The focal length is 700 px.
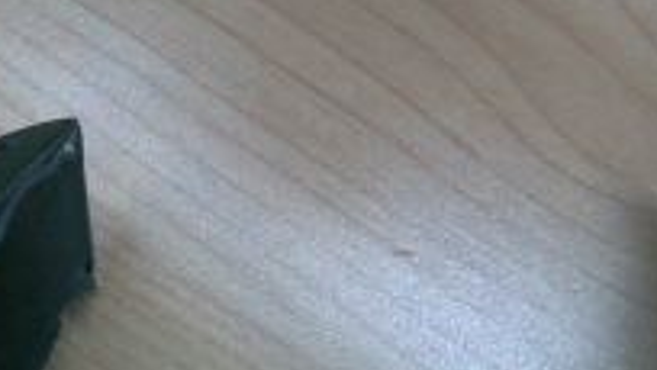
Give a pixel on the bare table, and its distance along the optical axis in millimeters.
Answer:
(323, 49), 118 millimeters

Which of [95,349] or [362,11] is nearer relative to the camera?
[95,349]

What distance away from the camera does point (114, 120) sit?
0.372ft

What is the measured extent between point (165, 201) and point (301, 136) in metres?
0.023

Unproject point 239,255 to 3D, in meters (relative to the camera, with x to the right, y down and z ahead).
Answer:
(-0.013, 0.010, 0.105)

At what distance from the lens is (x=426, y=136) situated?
0.368 feet

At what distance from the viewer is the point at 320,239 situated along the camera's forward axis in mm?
106

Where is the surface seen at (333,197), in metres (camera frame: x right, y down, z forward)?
(0.001, 0.002, 0.109)

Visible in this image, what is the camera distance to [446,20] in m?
0.120

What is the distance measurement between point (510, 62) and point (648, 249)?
3.7cm

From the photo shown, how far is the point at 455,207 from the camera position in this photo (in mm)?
108

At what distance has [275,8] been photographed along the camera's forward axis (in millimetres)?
121

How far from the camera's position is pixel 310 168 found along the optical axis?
0.110 m

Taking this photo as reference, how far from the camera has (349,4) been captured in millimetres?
122

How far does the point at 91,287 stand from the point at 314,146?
3.9cm
